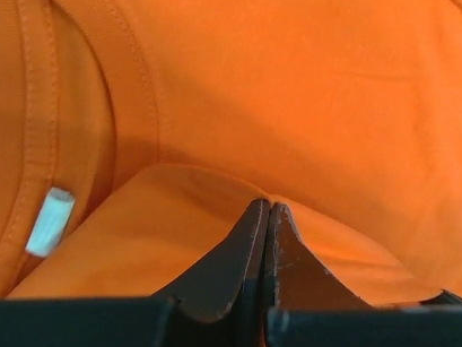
Query: I'm curious how wide the white label is.
Result: 0.4 inches.
Query: Which is more close to camera, the white label or the orange t-shirt?
Result: The white label.
Query: How long is the white label physically?
Result: 1.1 inches.
